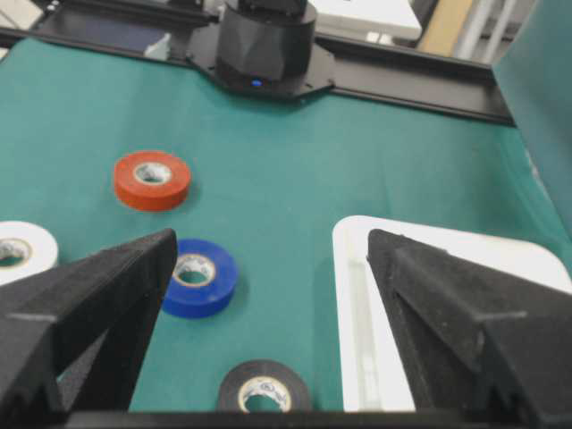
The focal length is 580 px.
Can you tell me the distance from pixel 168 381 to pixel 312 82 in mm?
473

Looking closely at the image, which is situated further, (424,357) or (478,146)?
(478,146)

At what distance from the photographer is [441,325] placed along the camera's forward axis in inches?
4.16

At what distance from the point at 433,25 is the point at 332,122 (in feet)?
7.242

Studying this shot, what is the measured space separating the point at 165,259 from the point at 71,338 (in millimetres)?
52

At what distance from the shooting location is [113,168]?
23.04 inches

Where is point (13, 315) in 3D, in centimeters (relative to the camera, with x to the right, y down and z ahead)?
(-4.2, 1.5, 9.1)

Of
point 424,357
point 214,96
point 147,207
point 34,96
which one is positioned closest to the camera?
point 424,357

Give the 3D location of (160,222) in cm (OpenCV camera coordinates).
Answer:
(-11.3, 0.0, 54.0)

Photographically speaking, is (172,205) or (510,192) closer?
(172,205)

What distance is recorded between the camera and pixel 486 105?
852 mm

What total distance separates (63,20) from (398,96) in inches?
18.86

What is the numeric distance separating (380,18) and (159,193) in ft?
2.398

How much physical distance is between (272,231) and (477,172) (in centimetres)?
30.6

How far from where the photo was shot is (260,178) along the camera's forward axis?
62.2cm

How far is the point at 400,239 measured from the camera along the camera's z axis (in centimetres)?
13.5

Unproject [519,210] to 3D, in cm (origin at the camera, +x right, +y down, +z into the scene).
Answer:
(27.6, -1.5, 67.5)

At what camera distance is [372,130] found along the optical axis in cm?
74.8

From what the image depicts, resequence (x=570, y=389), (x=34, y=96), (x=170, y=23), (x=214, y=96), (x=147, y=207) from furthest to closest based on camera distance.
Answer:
(x=170, y=23)
(x=214, y=96)
(x=34, y=96)
(x=147, y=207)
(x=570, y=389)

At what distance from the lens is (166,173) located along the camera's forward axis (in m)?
0.570

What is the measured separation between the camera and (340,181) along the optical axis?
64.6cm

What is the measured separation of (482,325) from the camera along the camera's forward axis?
88 millimetres

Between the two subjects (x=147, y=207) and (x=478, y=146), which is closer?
(x=147, y=207)
